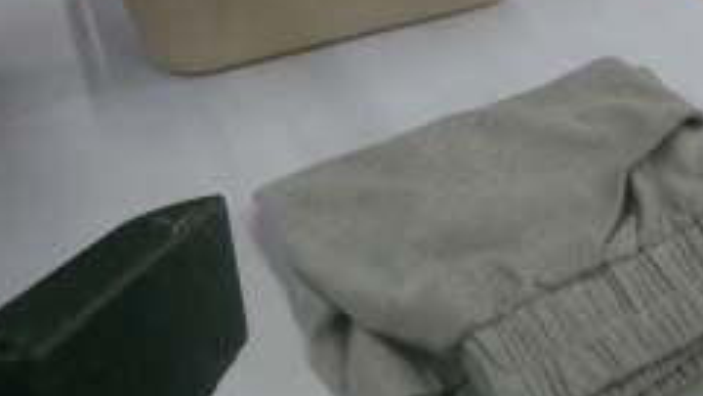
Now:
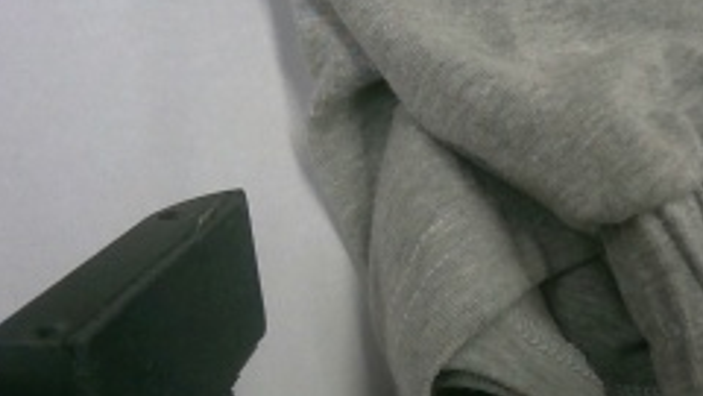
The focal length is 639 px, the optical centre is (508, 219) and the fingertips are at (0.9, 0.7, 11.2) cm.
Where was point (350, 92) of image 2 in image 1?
[329, 320]
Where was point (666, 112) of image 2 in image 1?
[476, 291]
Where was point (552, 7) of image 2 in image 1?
[422, 255]
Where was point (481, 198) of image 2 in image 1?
[398, 355]
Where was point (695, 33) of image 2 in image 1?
[507, 247]
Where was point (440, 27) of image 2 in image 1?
[365, 279]
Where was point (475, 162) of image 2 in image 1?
[390, 338]
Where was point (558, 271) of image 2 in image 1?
[451, 386]
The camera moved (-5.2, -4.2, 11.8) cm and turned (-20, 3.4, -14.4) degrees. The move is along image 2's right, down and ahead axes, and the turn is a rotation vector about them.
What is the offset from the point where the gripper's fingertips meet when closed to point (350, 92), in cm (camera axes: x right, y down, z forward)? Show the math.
Match in image 1: (329, 320)
Lens distortion: small
Without the rotation = (329, 320) rotated by (20, -3.4, 14.4) degrees = (292, 42)
Disparity in x = 292 − 350 = -58 px
Pixels from centre = 292 − 508 = -216 px
Depth = (focal length × move right − pixels from centre × move ahead) / disparity = (639 × (-5.2) − (-216) × 11.8) / (-58) = (-3322.8 − (-2548.8)) / (-58) = -774 / (-58) = 13.3 cm
Right of the camera = (x − centre x) × depth / focal length = (350 − 508) × 13.3 / 639 = -3.3 cm
Down from the camera = (y − centre y) × depth / focal length = (92 − 219) × 13.3 / 639 = -2.6 cm
Offset = (right, down, depth) − fingertips = (-3.3, -2.6, 13.3) − (0.9, 0.7, 11.2) = (-4.2, -3.3, 2.1) cm
Would closing now pinch that exact spot? no
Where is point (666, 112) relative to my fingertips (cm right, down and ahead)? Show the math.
Match in image 1: (476, 291)
Lens distortion: small
Without the rotation = (476, 291) rotated by (20, -3.4, 14.4) degrees = (448, 51)
Disparity in x = 448 − 666 = -218 px
Pixels from centre = 448 − 508 = -60 px
Depth = (focal length × move right − pixels from centre × move ahead) / disparity = (639 × (-5.2) − (-60) × 11.8) / (-218) = (-3322.8 − (-708)) / (-218) = -2614.8 / (-218) = 12.0 cm
Right of the camera = (x − centre x) × depth / focal length = (666 − 508) × 12.0 / 639 = 3.0 cm
Down from the camera = (y − centre y) × depth / focal length = (112 − 219) × 12.0 / 639 = -2.0 cm
Offset = (right, down, depth) − fingertips = (3.0, -2.0, 12.0) − (0.9, 0.7, 11.2) = (2.1, -2.7, 0.8) cm
Would closing now pinch that exact spot? no
